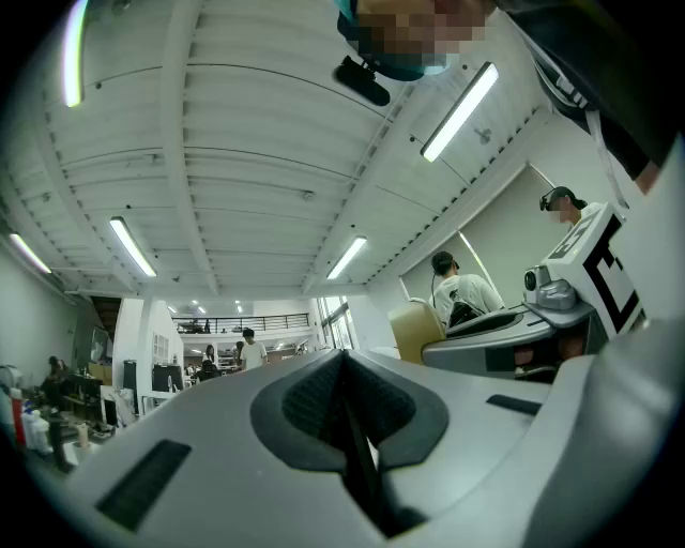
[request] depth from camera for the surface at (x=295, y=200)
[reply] around 2.07 metres
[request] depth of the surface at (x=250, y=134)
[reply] around 1.25 metres
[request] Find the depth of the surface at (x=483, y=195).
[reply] around 2.13 metres
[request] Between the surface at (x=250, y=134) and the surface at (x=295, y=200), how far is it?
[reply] around 1.00 metres
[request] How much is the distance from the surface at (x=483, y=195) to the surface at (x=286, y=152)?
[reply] around 3.14 metres
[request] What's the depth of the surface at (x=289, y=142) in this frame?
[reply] around 1.43 metres
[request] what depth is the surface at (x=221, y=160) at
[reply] around 1.38 metres
